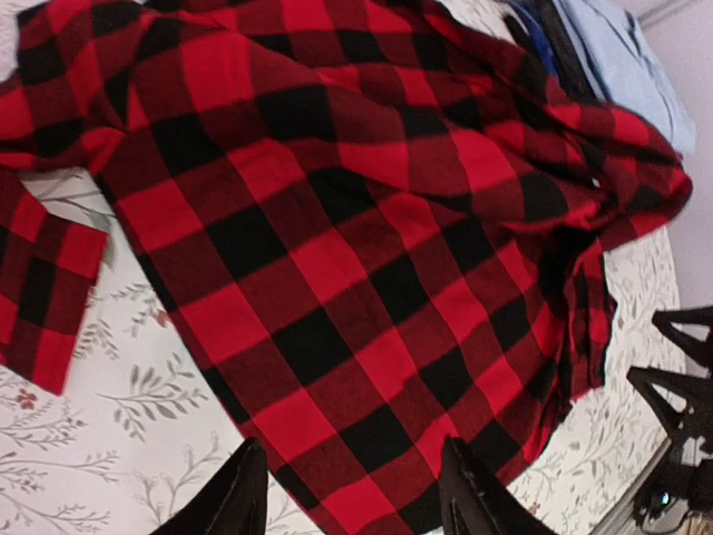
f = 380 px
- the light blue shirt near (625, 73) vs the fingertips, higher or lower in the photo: higher
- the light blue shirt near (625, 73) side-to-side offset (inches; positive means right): 11.7
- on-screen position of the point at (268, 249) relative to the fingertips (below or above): above
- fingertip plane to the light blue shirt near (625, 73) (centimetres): 30.5
